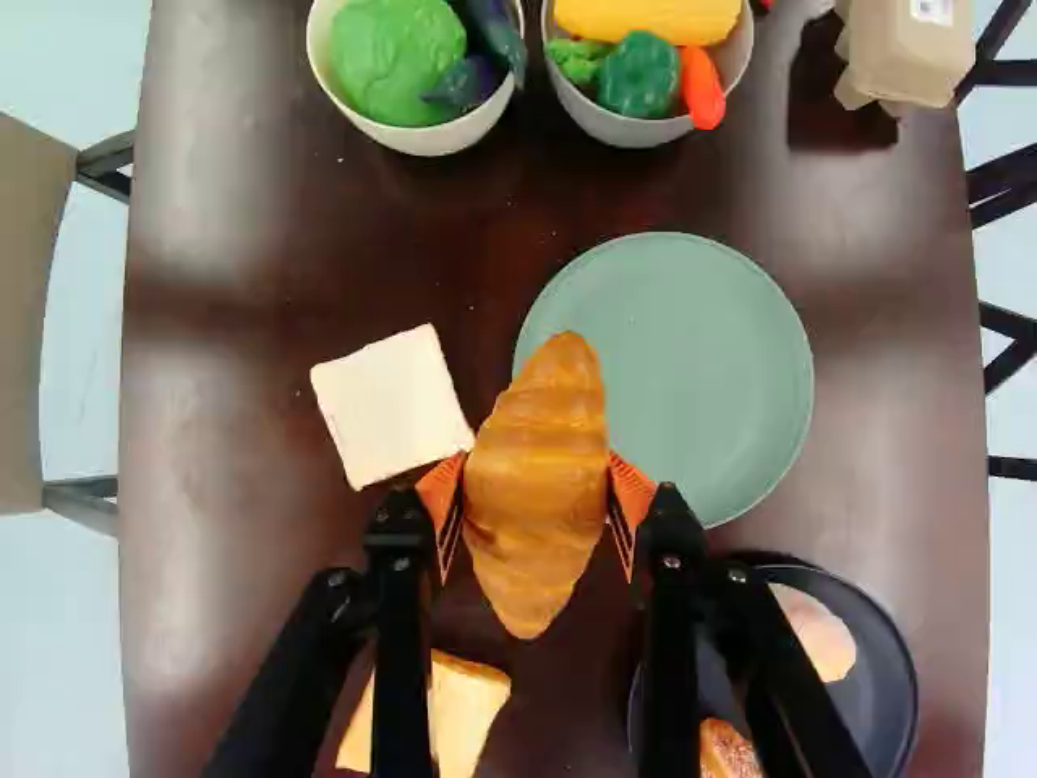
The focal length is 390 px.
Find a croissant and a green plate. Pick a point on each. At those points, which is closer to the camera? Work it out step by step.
Croissant: pixel (538, 462), depth ≈ 14.9 cm
Green plate: pixel (700, 344), depth ≈ 34.1 cm
Depths: 14.9 < 34.1
Closer: croissant
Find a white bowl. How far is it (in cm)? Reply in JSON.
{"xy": [441, 138], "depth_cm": 30.1}
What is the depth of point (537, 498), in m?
0.150
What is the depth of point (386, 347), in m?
0.326
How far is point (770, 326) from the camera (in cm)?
33.6
